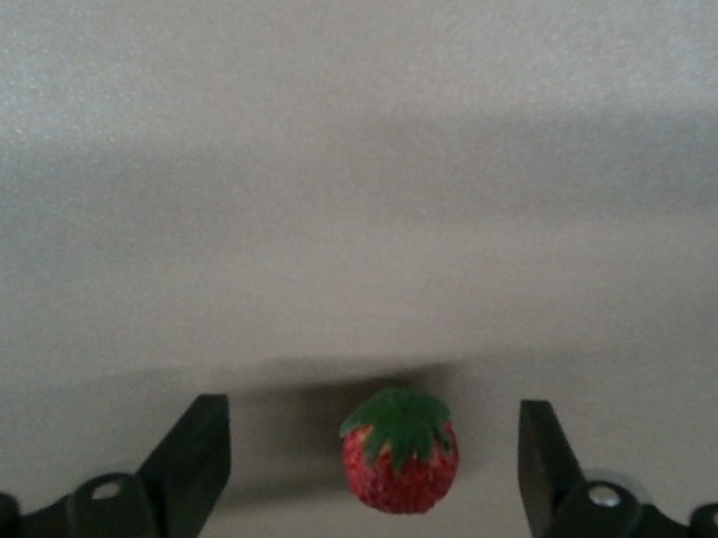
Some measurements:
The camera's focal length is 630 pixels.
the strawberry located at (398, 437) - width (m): 0.030
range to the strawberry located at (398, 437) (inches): 6.3
